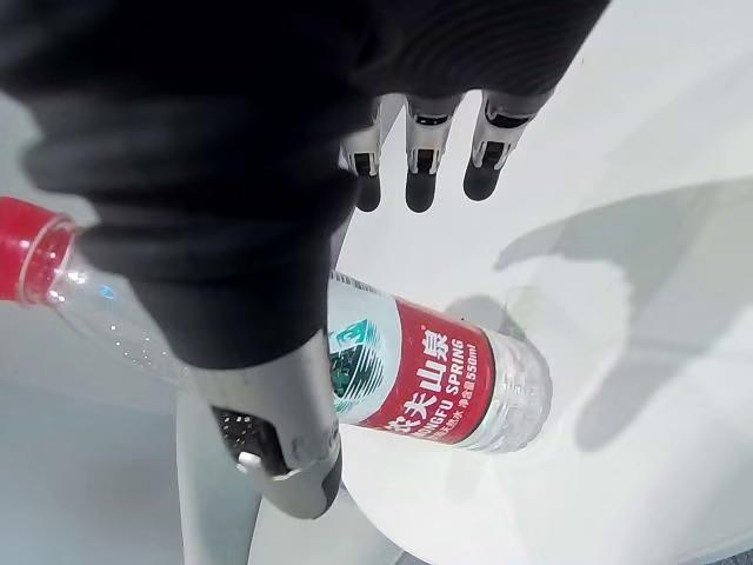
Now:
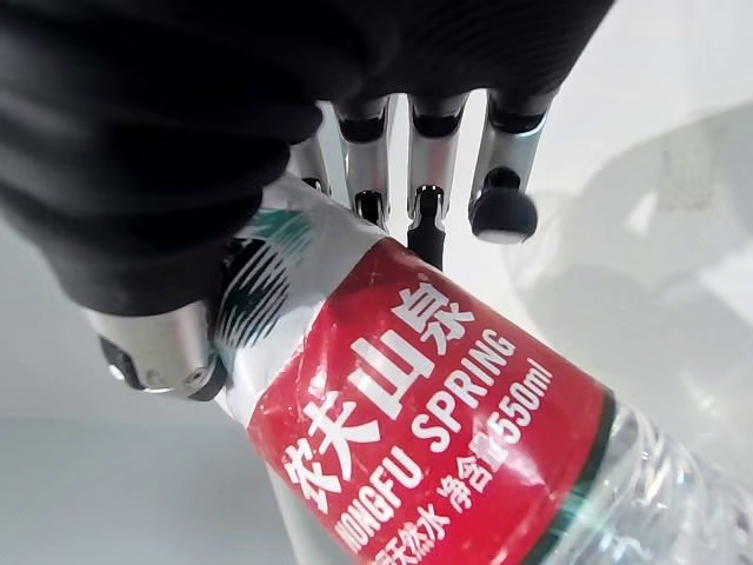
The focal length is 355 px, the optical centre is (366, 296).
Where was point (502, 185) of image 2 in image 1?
moved
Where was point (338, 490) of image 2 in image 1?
moved
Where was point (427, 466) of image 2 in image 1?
moved
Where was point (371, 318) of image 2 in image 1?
moved
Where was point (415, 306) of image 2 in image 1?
moved
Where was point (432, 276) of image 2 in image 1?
on the gripper
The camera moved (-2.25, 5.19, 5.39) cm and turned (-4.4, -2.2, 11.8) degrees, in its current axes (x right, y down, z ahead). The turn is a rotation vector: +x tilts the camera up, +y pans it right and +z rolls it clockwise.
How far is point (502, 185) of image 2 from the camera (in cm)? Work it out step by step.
Match in image 1: it moved, so can't triangulate
Estimated depth: about 11.4 cm
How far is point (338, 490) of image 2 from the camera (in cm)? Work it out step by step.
Match in image 1: it moved, so can't triangulate
Estimated depth: about 7.2 cm
